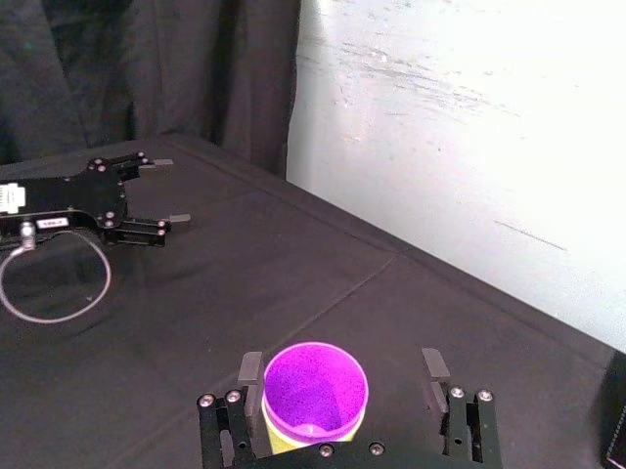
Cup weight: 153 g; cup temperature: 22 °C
**Question:** Pick the nearer of the purple cup @ (x=315, y=390) and pixel (x=278, y=263).
**Answer:** The purple cup @ (x=315, y=390)

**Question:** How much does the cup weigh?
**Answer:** 153 g

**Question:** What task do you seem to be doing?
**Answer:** Picking up or placing a cup

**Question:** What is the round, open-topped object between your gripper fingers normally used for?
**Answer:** It is normally used for holding drinks.

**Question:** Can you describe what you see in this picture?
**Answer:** A cup with a bright purple inside and a yellowish outside sits between gripper fingers on a black cloth surface, with another black robot gripper at the left, a dark curtain behind and a scuffed white panel on the right.

